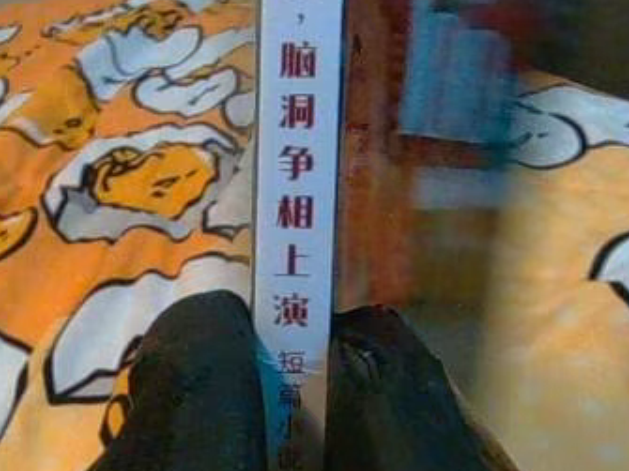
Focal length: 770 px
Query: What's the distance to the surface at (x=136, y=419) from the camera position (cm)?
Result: 7.6 centimeters
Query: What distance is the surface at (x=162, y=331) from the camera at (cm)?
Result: 9.1 centimeters
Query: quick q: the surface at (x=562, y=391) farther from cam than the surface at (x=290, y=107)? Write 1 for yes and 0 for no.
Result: 1
